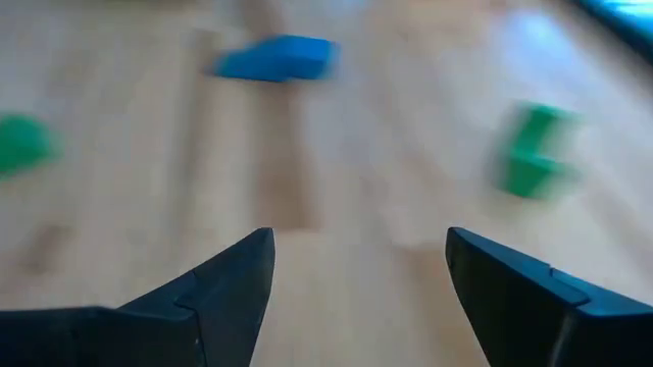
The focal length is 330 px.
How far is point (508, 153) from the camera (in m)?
0.200
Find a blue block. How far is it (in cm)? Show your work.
Location: (287, 56)
Endpoints: (274, 38), (274, 81)
Size in the image = 81 - 38 = 43 px
Actual size ≈ 3.4 cm
Distance from the camera = focal length · actual size / size in the image = 330 · 3.4 / 43 = 26.1 cm
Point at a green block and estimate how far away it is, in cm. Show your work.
Location: (26, 137)
Endpoints: (27, 116), (27, 168)
Size in the image = 168 - 116 = 52 px
Actual size ≈ 3.4 cm
Distance from the camera = focal length · actual size / size in the image = 330 · 3.4 / 52 = 21.6 cm
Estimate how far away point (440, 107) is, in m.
0.261
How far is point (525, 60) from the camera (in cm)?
30.6
